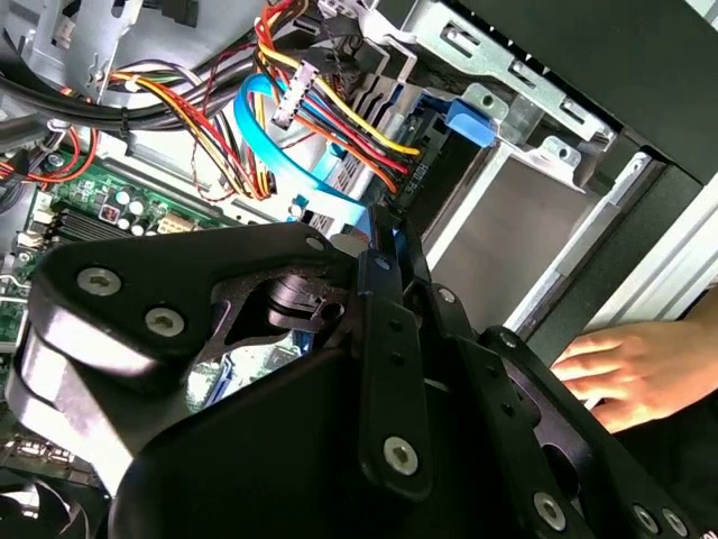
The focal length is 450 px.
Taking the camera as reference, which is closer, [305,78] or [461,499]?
[461,499]

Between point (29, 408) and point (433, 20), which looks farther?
point (433, 20)

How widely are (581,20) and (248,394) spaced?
137mm

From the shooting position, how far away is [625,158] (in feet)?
0.503

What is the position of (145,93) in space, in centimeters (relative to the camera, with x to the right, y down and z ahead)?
(-11.5, -9.4, 23.9)

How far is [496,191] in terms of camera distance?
270mm

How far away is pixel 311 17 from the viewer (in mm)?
207

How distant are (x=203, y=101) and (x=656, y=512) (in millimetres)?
239

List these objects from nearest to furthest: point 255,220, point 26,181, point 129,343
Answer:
1. point 129,343
2. point 26,181
3. point 255,220

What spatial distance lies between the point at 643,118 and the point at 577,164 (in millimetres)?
25

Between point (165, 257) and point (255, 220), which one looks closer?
point (165, 257)

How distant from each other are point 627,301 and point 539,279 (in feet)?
0.955

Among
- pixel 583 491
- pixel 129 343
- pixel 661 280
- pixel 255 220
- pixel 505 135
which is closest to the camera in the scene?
pixel 129 343

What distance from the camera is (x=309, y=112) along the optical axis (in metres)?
0.145

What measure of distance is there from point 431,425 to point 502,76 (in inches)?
4.24

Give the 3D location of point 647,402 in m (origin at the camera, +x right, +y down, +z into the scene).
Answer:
(0.256, 0.119, 0.387)

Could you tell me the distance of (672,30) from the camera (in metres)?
0.133

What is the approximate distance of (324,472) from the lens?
66 mm

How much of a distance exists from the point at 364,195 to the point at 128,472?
130 mm

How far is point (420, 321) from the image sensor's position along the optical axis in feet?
0.398

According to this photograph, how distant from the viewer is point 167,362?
0.219ft

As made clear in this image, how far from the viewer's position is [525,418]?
85 mm

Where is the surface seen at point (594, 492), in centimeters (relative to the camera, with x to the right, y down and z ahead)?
(4.6, 4.4, 8.5)
